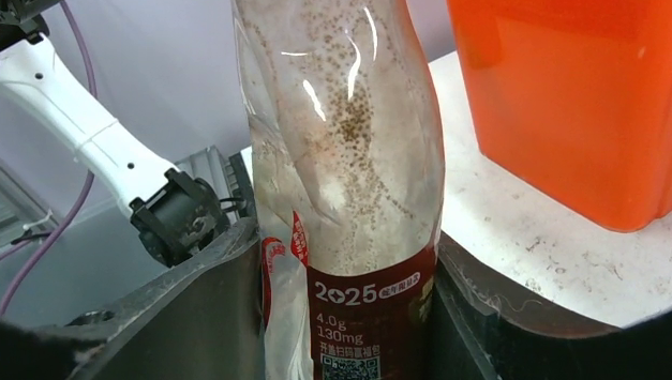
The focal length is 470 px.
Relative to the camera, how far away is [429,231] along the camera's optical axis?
9.6 cm

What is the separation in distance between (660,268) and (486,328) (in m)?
0.449

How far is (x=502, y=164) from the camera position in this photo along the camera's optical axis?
1.886ft

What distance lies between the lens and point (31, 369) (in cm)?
4.4

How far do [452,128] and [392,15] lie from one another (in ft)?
1.977

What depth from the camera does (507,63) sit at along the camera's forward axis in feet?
1.486

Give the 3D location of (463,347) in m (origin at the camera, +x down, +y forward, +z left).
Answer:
(0.030, 0.088, -0.024)

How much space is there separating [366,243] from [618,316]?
415mm

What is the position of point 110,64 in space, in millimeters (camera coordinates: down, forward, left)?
(-184, 680, 328)

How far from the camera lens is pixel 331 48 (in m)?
0.080

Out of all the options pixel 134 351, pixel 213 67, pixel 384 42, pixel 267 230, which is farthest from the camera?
pixel 213 67

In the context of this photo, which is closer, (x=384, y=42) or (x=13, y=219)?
(x=384, y=42)

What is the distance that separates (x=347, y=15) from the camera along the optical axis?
79 mm

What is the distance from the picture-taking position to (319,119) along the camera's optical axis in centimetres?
8.3

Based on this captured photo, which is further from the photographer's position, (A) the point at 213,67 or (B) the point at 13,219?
(B) the point at 13,219

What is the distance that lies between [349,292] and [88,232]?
2.508 ft

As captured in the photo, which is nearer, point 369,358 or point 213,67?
point 369,358

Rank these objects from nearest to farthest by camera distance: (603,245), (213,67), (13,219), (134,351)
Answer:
1. (134,351)
2. (603,245)
3. (213,67)
4. (13,219)

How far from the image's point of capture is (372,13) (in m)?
0.081

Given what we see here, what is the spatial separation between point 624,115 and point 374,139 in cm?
36.5

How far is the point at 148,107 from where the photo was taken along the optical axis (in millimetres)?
737

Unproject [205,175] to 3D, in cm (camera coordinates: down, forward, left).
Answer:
(-2.5, 76.0, 21.1)

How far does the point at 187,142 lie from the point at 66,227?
0.758 ft
